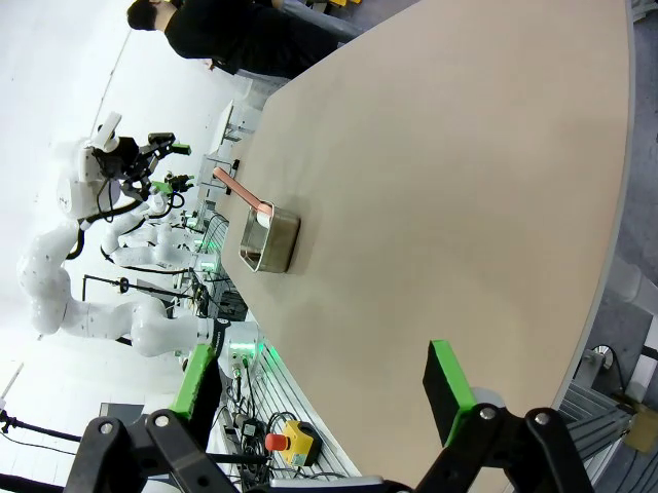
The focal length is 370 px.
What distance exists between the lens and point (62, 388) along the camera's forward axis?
346.3 centimetres

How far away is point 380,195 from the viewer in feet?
1.458

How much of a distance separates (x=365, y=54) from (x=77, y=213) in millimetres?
642

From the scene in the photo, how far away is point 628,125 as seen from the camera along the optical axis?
18.2 cm

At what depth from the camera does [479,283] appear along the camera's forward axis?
283mm

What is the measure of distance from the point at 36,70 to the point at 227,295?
4.161 meters

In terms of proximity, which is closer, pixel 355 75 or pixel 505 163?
pixel 505 163

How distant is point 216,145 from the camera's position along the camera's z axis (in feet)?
13.122

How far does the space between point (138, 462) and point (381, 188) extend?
1.324 feet

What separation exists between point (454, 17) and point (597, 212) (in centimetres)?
30.9

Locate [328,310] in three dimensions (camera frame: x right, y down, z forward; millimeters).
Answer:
(-2, 77, 495)

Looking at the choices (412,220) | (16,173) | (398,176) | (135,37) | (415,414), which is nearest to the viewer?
(415,414)

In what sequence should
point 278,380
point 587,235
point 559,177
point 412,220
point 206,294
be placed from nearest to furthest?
point 587,235 → point 559,177 → point 412,220 → point 278,380 → point 206,294

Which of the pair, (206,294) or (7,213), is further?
(7,213)

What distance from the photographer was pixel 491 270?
275 millimetres

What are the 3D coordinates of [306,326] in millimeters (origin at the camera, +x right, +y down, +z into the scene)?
(-34, 108, 543)

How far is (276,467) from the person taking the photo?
2.766ft

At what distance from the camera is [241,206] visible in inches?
44.84

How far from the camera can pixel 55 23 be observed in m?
3.194

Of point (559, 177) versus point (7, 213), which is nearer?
point (559, 177)

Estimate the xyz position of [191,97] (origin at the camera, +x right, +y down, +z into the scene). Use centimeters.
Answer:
(-180.3, -204.2, 435.8)

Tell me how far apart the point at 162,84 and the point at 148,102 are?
295 mm

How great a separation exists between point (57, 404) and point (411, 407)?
4615mm
